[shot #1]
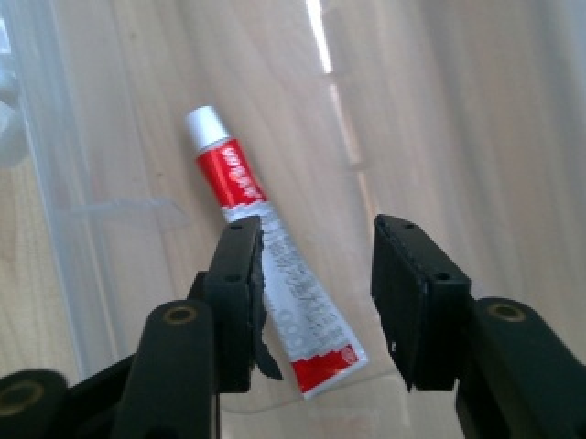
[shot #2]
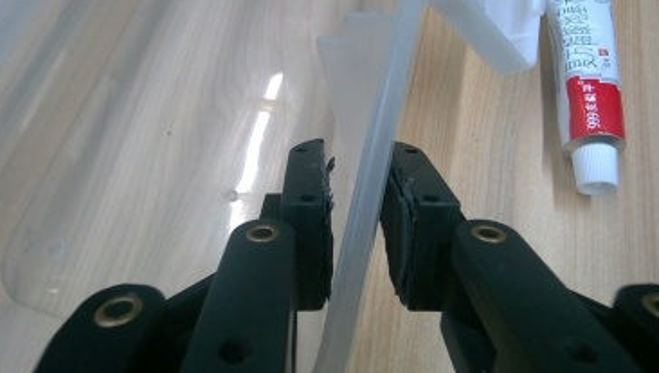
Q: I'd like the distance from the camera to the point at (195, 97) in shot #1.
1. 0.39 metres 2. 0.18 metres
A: 2
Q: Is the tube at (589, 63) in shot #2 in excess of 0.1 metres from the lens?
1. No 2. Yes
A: 2
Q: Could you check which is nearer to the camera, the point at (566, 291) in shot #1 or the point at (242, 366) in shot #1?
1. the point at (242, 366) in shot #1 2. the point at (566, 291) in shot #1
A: 1
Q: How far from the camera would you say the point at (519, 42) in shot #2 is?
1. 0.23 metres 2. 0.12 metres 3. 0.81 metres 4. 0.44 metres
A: 2
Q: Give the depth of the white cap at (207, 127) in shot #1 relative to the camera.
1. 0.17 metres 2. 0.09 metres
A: 1
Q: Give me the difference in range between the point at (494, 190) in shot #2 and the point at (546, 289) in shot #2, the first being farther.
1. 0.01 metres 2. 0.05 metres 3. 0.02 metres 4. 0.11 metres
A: 4
